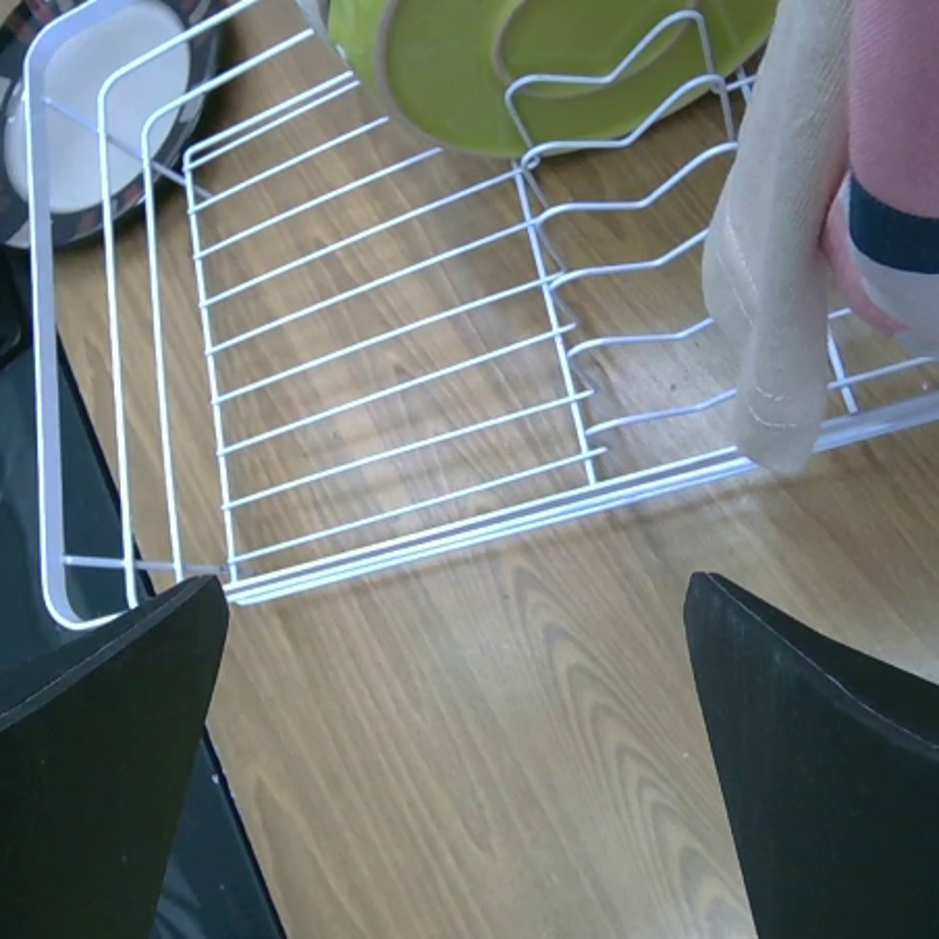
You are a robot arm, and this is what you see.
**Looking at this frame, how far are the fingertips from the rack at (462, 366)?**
Roughly 270 millimeters.

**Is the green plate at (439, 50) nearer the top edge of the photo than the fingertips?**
Yes.

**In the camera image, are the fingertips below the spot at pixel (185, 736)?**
No.

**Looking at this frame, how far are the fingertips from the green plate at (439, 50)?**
Roughly 234 millimeters.

